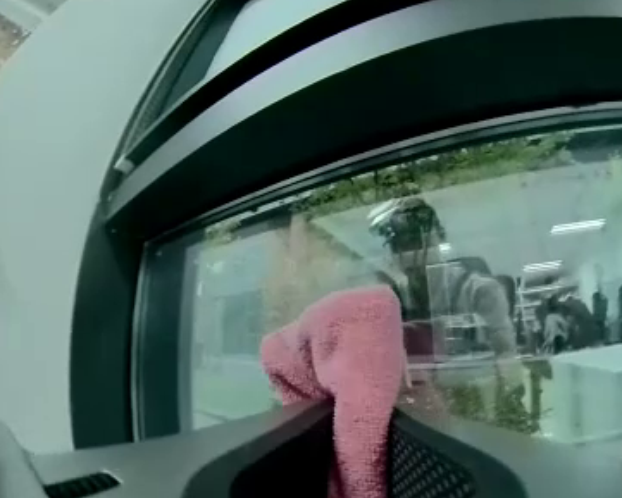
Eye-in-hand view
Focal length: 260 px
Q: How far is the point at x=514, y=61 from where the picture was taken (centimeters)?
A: 11.7 centimeters
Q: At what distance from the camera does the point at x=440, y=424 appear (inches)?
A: 2.7 inches
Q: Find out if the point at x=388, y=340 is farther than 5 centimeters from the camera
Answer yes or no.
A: yes
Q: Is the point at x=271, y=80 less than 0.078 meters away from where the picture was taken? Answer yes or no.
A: no
